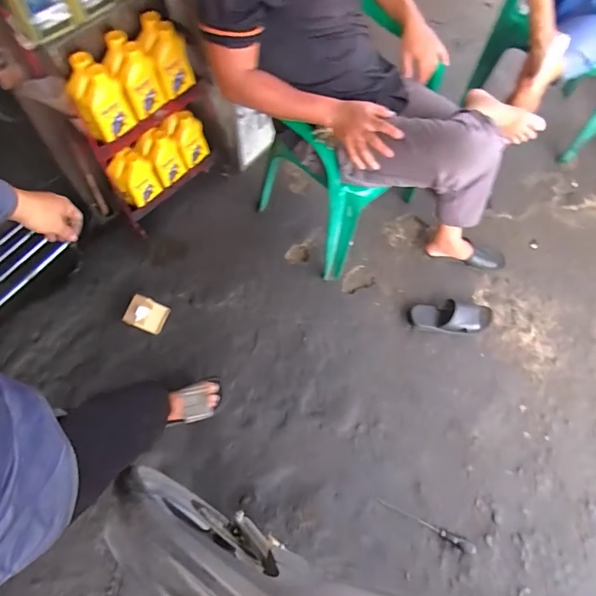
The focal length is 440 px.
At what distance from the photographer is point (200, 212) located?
1.701m

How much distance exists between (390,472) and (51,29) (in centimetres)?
138.8

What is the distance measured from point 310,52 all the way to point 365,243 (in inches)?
31.41

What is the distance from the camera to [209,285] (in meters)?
1.524

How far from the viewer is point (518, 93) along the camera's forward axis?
136.3 cm

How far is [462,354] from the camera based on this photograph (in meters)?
1.441

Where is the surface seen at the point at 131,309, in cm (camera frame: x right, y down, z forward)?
(-55.3, 3.7, 144.7)

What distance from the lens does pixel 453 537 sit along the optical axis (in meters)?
1.241

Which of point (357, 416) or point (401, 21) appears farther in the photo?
point (357, 416)

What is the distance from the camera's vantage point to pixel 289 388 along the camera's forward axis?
1.409 meters

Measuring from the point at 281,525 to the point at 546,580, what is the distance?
2.441ft

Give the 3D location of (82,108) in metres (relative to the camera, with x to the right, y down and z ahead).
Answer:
(-0.556, -0.489, 1.124)

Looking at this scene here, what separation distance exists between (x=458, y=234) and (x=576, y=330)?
55.0cm

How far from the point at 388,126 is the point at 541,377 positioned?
103.5 cm

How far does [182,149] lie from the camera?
1.494m

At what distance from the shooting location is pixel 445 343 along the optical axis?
1451 mm

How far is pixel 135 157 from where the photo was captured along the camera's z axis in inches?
54.46

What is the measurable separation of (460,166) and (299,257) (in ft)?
2.539

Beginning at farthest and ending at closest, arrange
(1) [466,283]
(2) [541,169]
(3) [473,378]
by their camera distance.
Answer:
(2) [541,169]
(1) [466,283]
(3) [473,378]

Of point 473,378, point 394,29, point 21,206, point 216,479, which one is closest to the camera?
point 21,206

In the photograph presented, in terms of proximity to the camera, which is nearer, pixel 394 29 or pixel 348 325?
pixel 394 29

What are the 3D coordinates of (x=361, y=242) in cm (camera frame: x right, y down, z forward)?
(24.2, -21.0, 165.0)

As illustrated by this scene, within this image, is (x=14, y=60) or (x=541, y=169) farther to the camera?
(x=541, y=169)
